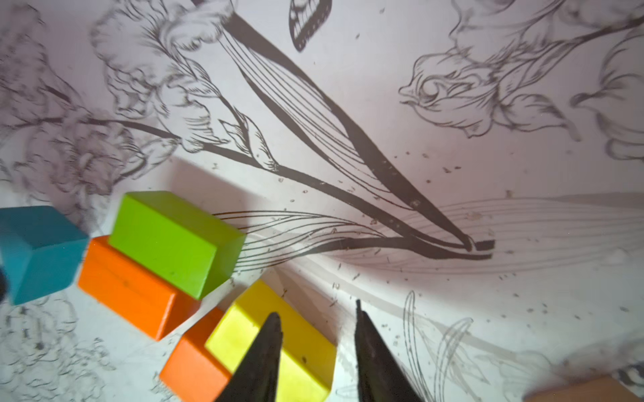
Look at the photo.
### Actual length of the orange block @ (137, 295), please.
The object referred to as the orange block @ (137, 295) is roughly 63 mm long.

### depth of the yellow block @ (307, 357)
The yellow block @ (307, 357) sits 112 mm from the camera.

